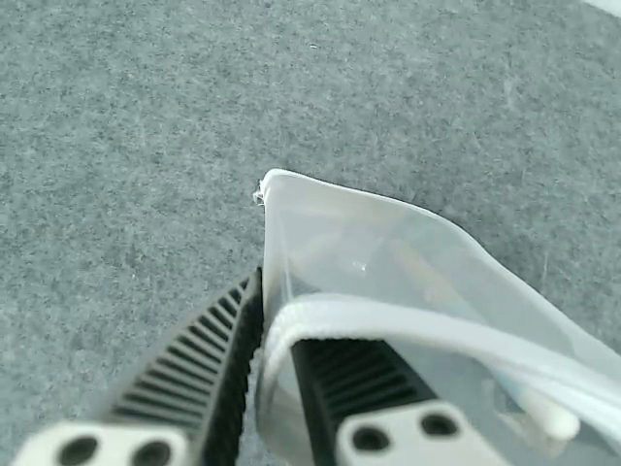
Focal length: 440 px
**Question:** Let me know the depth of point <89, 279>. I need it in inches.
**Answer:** Approximately 11.5 inches

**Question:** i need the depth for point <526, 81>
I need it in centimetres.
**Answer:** Approximately 36.3 centimetres

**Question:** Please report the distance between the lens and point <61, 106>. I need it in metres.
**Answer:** Approximately 0.320 metres

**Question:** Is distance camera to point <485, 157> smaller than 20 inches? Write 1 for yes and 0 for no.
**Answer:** 1

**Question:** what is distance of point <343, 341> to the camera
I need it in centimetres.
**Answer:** Approximately 10.2 centimetres

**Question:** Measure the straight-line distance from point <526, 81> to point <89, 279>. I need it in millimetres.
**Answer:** Approximately 368 millimetres

